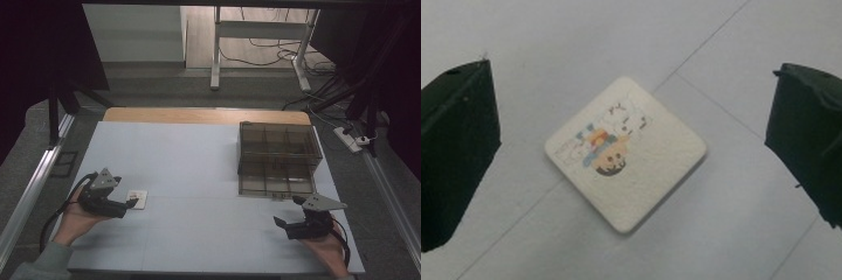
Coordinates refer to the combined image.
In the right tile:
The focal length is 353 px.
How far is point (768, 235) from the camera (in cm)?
14.8
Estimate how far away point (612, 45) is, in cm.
19.5
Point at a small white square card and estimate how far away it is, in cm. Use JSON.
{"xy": [627, 154], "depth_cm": 16.2}
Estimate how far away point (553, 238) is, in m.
0.155
